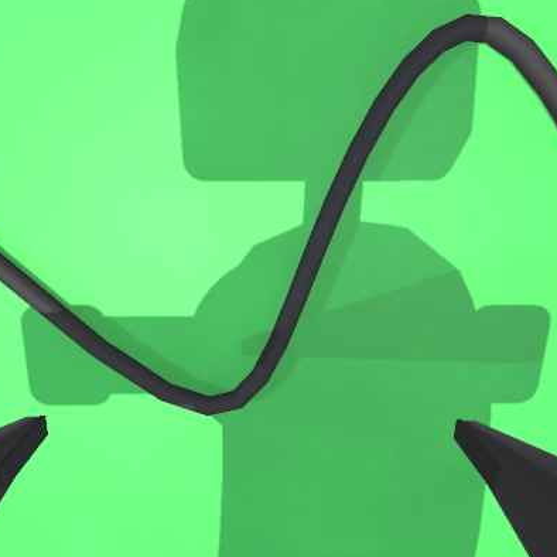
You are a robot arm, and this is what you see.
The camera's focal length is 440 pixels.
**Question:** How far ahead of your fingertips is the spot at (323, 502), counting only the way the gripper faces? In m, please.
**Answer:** 0.033

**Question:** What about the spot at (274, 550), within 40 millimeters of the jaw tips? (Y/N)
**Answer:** N

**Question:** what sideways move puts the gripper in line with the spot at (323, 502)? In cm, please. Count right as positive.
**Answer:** +2.5

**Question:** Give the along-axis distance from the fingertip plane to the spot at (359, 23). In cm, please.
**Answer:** 3.5

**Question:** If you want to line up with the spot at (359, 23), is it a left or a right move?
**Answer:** right

